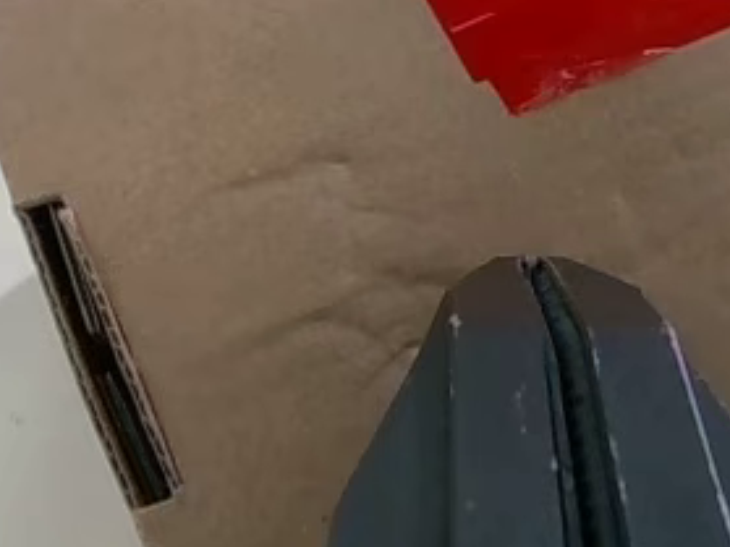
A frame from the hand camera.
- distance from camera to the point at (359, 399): 4 inches.
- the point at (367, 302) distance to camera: 4 inches.
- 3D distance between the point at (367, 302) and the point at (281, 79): 1 inch.
